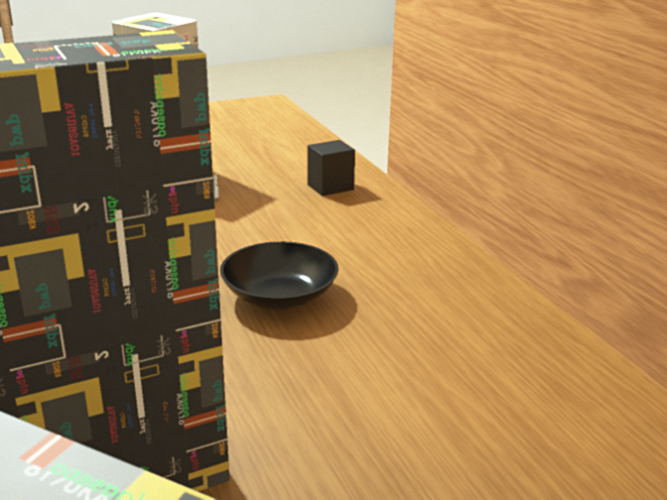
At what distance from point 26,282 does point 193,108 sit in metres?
0.122

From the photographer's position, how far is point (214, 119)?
1.199m

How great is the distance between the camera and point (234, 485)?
0.531m

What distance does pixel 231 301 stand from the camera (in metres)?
0.738

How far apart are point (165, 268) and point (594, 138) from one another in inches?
26.21

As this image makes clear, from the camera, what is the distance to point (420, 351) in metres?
0.671

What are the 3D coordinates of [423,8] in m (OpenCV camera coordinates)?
(0.141, -0.378, 1.266)

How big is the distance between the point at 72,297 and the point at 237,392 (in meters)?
0.218

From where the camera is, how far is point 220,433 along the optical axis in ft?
1.682

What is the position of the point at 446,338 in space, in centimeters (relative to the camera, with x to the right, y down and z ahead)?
(9.6, 7.6, 68.8)

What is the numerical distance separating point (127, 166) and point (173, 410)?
0.159 metres

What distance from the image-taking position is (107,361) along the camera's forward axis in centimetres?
45.4

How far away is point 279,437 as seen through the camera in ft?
1.880

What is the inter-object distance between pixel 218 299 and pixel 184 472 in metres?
0.123

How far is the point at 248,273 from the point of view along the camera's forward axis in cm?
76.4

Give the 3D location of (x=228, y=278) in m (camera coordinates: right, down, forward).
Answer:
(-0.095, 0.026, 0.736)

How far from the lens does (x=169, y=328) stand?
46.3cm
